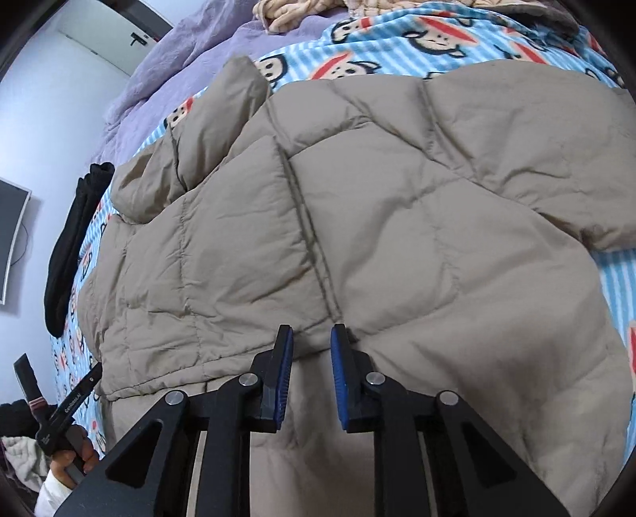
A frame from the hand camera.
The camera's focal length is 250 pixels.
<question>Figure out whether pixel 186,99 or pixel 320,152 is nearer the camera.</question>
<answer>Pixel 320,152.</answer>
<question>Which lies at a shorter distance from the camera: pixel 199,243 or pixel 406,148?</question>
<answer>Pixel 406,148.</answer>
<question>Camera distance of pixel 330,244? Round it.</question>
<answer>0.13 meters.</answer>
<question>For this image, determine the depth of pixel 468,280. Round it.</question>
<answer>0.09 meters.</answer>
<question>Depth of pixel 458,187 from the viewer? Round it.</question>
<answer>0.10 meters.</answer>
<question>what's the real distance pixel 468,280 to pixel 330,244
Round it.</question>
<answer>0.07 meters.</answer>
